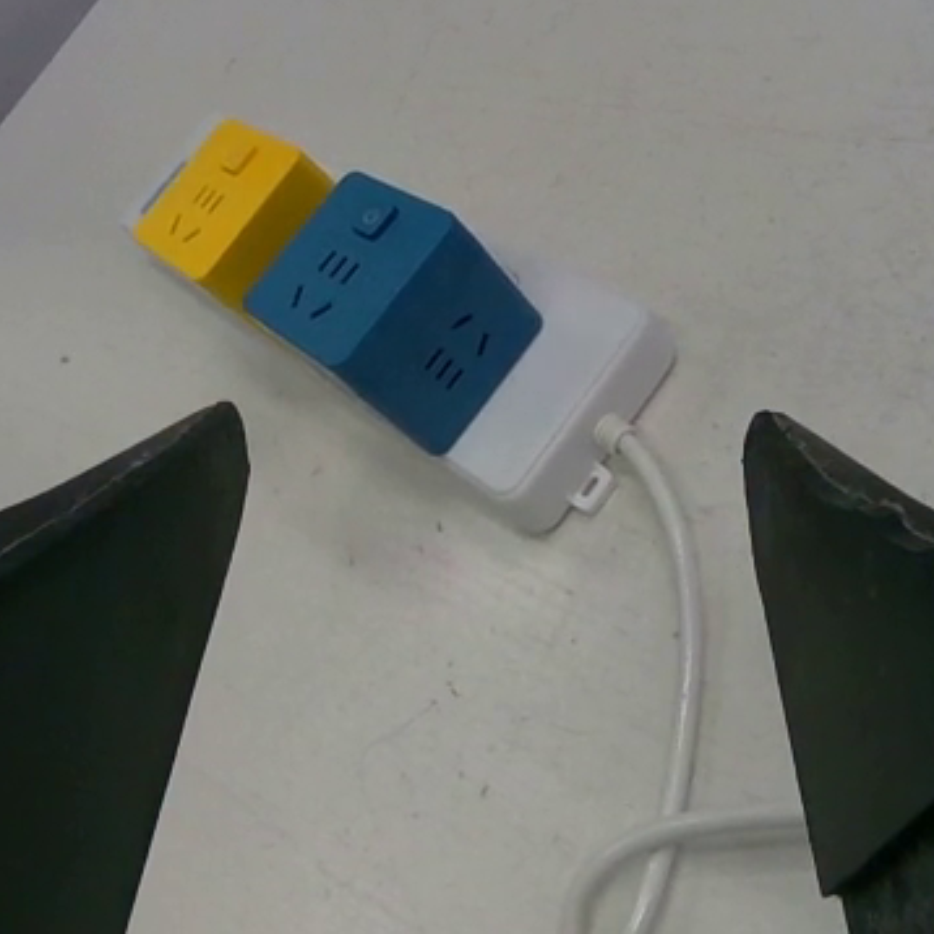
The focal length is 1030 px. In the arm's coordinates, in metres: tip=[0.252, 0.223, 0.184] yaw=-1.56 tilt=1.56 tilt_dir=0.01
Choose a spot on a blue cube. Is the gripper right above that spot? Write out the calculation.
Blue cube: at (387, 293)
Spot straight below the gripper: (802, 743)
Gap right in the picture ~ -0.079 m
Gap up in the picture ~ 0.111 m
Picture right, in the arm's axes = (cos(yaw), sin(yaw)) = (cos(-1.56), sin(-1.56)) = (0.011, -1.000)
Picture up, in the arm's axes = (-sin(yaw), cos(yaw)) = (1.000, 0.011)
Move = gap right * picture right + gap up * picture up = -0.079 * (0.011, -1.000) + 0.111 * (1.000, 0.011) = (0.110, 0.080) m
Goal = tip + move = (0.252, 0.223) + (0.110, 0.080) = (0.362, 0.303) m
Distance to move = sqrt(0.110**2 + 0.080**2) = 0.136 m
Lined up (within 0.02 m)? 0.136 >= 0.02, so no
